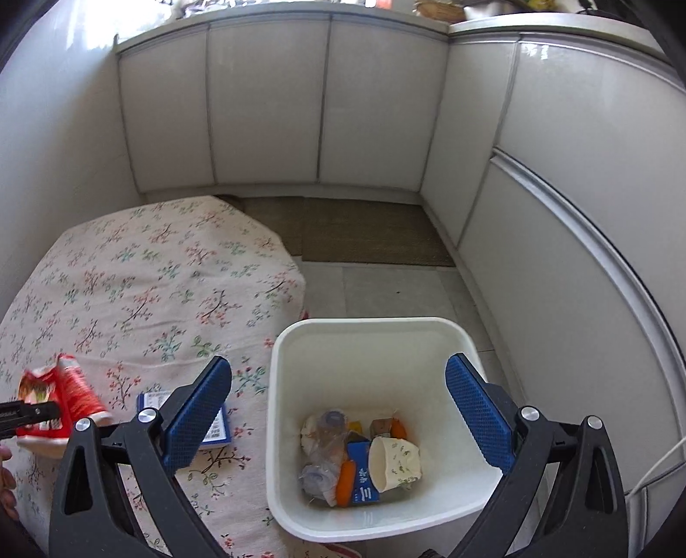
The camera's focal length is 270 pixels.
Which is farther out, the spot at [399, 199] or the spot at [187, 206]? spot at [399, 199]
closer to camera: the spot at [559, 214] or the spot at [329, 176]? spot at [559, 214]
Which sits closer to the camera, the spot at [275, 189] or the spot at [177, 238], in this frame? spot at [177, 238]
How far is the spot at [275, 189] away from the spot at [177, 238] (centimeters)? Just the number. 66.8
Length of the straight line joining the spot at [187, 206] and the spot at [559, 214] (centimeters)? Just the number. 67.1
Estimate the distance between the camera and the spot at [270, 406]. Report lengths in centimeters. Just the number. 20.8
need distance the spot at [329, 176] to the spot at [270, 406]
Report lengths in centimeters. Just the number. 88.3
